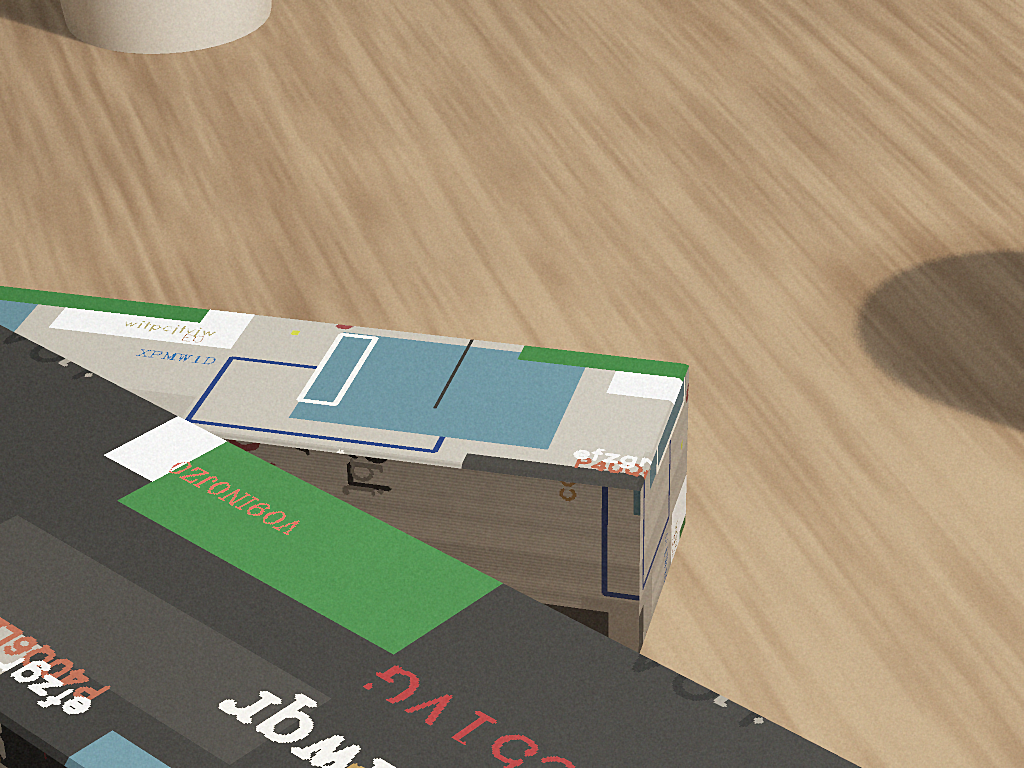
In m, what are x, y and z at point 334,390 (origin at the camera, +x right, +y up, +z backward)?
(-0.034, -0.001, -0.462)

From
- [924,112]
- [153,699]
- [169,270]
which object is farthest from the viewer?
[924,112]

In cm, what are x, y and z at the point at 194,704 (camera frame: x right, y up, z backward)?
(-3.9, -3.9, -30.0)

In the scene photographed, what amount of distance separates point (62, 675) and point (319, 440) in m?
0.14

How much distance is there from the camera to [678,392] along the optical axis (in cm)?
46.0

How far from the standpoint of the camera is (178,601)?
0.32 metres

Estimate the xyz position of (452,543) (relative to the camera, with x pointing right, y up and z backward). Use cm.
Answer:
(-1.1, -2.9, -44.8)

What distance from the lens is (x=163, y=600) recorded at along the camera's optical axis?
0.32 m

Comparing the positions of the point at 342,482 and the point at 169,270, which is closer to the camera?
the point at 342,482

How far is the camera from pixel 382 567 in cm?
32.4

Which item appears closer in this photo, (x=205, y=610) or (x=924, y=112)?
(x=205, y=610)

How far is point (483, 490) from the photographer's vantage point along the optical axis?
440 mm

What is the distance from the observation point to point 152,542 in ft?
1.08

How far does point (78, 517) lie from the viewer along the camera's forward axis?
33.6 centimetres

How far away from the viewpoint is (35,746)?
29.5cm

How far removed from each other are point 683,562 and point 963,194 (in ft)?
0.58

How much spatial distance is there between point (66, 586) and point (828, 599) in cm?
18.7

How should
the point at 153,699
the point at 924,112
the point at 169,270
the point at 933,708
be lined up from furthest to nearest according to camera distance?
the point at 924,112 > the point at 169,270 > the point at 933,708 > the point at 153,699

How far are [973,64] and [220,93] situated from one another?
0.21 metres

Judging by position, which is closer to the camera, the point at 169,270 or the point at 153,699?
the point at 153,699

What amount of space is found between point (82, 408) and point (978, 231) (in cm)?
29.7

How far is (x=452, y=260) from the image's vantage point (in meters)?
0.59
